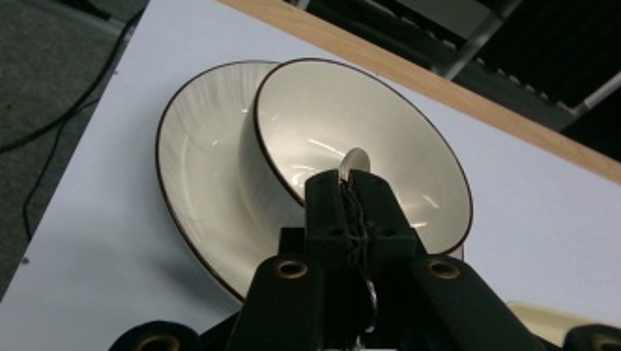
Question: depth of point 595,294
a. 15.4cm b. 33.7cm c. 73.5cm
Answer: b

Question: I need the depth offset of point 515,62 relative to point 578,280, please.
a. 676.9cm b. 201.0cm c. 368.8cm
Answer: b

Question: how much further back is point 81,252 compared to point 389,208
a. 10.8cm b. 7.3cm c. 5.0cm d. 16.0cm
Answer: b

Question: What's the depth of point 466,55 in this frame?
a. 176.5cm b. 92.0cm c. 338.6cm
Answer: a

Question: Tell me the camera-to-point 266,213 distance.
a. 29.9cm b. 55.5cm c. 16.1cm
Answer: c

